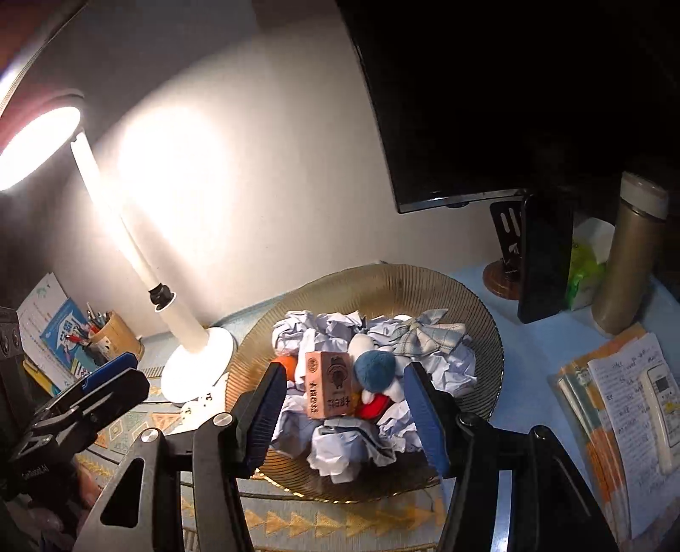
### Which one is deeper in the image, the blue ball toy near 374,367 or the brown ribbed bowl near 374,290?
brown ribbed bowl

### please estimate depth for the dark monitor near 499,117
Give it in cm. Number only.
15.7

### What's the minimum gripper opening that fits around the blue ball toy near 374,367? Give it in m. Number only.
0.034

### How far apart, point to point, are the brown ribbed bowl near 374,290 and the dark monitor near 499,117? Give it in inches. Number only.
9.9

